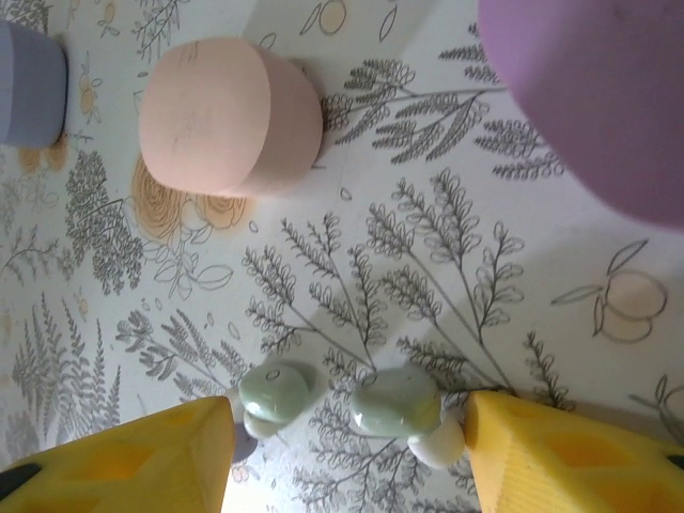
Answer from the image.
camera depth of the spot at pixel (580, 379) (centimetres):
8
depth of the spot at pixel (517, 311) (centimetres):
9
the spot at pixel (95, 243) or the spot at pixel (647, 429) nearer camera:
spot at pixel (647, 429)
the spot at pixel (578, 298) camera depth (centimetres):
8
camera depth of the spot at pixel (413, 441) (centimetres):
9
